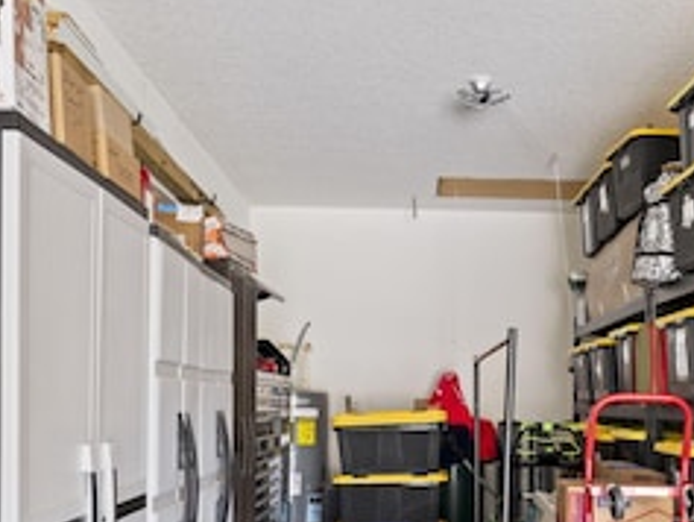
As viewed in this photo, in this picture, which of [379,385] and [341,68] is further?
[379,385]

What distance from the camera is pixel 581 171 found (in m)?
5.01

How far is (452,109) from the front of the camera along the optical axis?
410cm

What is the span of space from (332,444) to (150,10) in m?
3.25

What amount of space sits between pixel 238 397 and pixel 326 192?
2.33 m

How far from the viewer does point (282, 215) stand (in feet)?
20.0

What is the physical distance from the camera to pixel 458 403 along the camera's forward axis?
5.09 meters

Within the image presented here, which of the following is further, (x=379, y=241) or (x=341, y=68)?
(x=379, y=241)

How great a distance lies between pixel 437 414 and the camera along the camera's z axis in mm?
4652

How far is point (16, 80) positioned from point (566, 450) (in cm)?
394

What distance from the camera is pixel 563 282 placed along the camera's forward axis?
573 centimetres

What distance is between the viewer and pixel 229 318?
134 inches

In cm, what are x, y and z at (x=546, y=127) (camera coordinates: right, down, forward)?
(115, -72, 428)

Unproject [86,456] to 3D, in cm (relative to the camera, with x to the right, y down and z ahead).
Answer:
(-63, 50, 188)

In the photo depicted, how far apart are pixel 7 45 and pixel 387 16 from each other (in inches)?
69.1

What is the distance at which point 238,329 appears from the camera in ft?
12.2

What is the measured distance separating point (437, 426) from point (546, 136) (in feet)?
6.15

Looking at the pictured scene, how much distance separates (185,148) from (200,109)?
1.13ft

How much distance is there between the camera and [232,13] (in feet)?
10.7

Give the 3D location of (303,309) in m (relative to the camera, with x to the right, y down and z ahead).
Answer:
(-0.30, 0.42, 5.93)

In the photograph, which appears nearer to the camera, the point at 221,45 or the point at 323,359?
the point at 221,45
